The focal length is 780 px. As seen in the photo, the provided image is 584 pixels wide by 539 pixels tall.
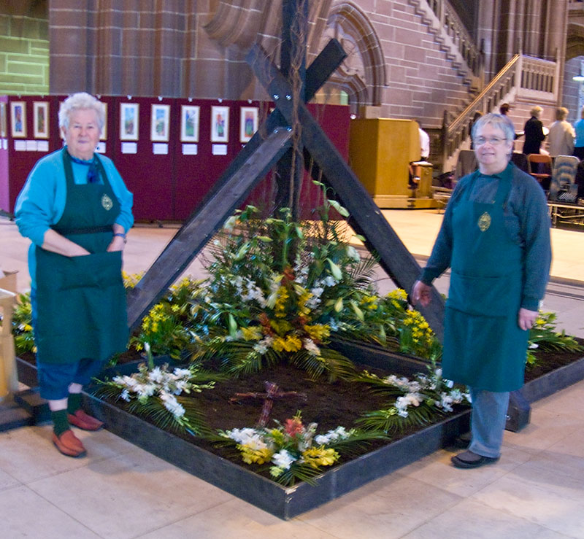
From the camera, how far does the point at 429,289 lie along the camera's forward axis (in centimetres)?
368

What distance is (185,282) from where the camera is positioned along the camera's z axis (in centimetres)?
524

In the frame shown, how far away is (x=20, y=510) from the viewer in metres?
2.79

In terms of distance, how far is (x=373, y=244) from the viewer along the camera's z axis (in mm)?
4496

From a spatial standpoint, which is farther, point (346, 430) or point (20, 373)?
point (20, 373)

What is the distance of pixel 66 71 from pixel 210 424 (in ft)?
30.2

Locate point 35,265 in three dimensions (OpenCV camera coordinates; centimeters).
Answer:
(-106, -2, 320)

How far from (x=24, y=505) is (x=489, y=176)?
2.23 meters

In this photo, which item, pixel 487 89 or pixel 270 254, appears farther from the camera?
pixel 487 89

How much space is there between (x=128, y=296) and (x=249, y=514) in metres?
1.53

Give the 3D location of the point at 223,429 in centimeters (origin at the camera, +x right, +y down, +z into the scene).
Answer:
(-31, 71, 343)

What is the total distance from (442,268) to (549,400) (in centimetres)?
123

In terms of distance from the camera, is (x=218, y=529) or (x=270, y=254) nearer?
(x=218, y=529)

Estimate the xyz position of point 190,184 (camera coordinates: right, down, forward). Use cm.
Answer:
(-140, -118, 1070)

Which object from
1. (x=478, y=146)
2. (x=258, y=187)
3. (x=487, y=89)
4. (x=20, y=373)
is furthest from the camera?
(x=487, y=89)

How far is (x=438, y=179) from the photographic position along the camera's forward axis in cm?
1728

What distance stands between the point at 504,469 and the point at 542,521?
47cm

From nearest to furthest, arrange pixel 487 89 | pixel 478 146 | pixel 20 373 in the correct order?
pixel 478 146 → pixel 20 373 → pixel 487 89

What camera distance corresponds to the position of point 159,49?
441 inches

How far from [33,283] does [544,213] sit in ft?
6.98

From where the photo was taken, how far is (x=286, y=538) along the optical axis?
2641 millimetres

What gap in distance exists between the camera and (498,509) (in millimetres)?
2918

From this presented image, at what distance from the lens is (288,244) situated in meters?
4.64
